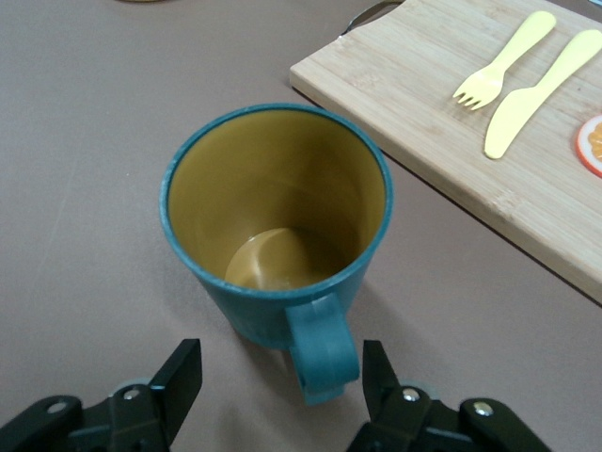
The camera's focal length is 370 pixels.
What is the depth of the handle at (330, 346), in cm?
12.1
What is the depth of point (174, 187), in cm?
13.6
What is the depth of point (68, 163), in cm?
26.0
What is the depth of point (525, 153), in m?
0.241
